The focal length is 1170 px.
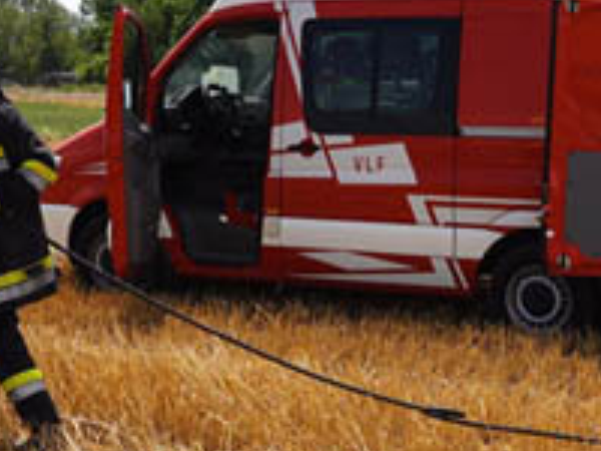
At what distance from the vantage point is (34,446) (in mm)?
4858

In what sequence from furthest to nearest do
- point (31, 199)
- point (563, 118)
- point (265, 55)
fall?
point (265, 55) > point (563, 118) > point (31, 199)

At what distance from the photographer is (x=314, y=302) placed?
7.88m

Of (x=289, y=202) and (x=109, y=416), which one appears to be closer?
(x=109, y=416)

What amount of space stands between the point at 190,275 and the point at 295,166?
3.79 feet

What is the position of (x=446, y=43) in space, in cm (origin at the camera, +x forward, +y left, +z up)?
(691, -88, 109)

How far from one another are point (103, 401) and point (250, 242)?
102 inches

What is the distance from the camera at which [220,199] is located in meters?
8.10

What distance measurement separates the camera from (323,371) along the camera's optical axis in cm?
596

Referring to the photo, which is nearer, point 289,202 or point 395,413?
point 395,413

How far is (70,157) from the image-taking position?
8.25m

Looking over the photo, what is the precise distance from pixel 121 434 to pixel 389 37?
10.3 feet

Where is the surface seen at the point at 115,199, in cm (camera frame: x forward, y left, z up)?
(743, 116, 17)

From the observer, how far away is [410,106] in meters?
6.98

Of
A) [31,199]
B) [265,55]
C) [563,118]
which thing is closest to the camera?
[31,199]

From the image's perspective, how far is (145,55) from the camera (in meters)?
7.82

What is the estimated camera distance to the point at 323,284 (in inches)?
293

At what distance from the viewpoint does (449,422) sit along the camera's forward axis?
16.3 ft

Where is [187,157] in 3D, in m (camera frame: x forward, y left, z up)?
(8.04, 0.77, 0.47)

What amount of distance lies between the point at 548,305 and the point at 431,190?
96cm

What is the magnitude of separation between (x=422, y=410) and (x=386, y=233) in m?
2.35

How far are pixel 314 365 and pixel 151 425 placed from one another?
1186 mm

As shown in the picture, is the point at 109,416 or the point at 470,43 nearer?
the point at 109,416
